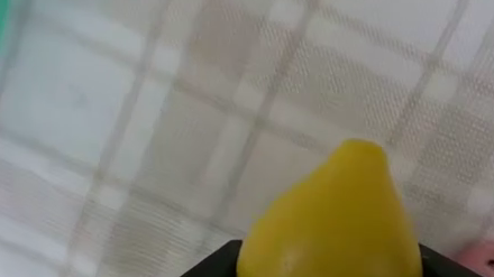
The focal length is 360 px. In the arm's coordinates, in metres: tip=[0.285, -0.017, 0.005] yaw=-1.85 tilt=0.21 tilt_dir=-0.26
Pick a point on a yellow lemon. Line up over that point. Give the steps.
Yellow lemon: at (330, 264)
Going straight down, the gripper lands at: (310, 254)
Gap right in the image ≈ 0.002 m
Gap up in the image ≈ 0.009 m (measured parallel to the ground, though from here the point appears below the landing spot)
Image right, in the arm's axes = (cos(yaw), sin(yaw)) = (cos(-1.85), sin(-1.85)) = (-0.276, -0.961)
Image up, in the arm's axes = (-sin(yaw), cos(yaw)) = (0.961, -0.276)
Move = gap right * image right + gap up * image up = 0.002 * (-0.276, -0.961) + 0.009 * (0.961, -0.276) = (0.008, -0.004) m
New position = tip + move = (0.285, -0.017) + (0.008, -0.004) = (0.293, -0.021) m
Length of the move = sqrt(0.008^2 + (-0.004)^2) = 0.009 m
Lined up to begin with (within 0.02 m)? 0.009 < 0.02, so yes
